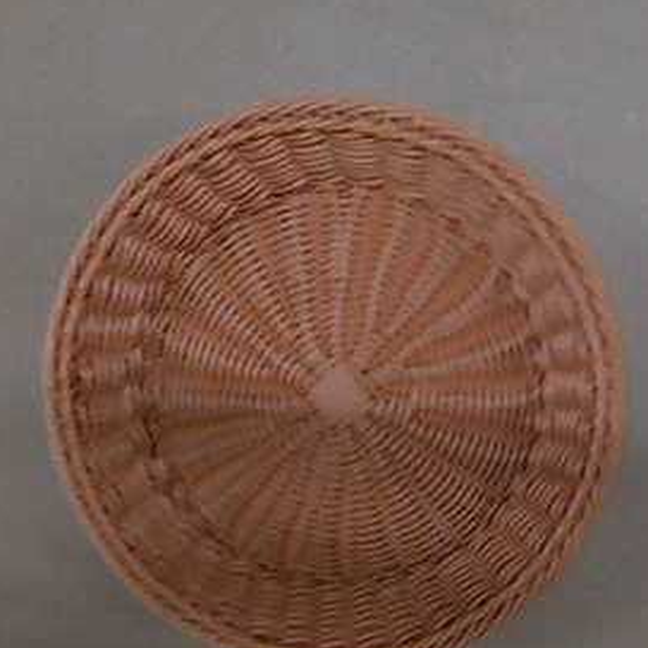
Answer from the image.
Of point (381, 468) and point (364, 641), point (364, 641) is higher.
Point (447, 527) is 16 mm above the table.
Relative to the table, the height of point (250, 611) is 41 mm.
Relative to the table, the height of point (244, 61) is 0 mm.
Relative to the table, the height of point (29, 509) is 0 mm.
